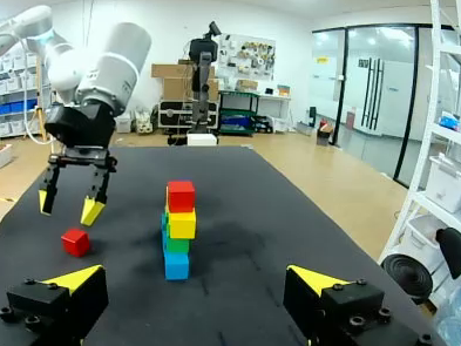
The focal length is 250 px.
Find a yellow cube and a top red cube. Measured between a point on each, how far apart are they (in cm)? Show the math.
Yellow cube: at (182, 223), depth ≈ 29.4 cm
Top red cube: at (180, 190), depth ≈ 29.7 cm
Gap across the image ≈ 4.0 cm
Depth gap = 29.7 - 29.4 = 0.3 cm
Total distance = sqrt(gap across the image^2 + depth gap^2) = sqrt(4.0^2 + 0.3^2) = 4.0 cm
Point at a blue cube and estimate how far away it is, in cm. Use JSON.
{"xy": [177, 262], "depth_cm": 30.7}
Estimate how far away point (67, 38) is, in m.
3.496
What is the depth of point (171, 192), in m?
0.292
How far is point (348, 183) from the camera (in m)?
2.597
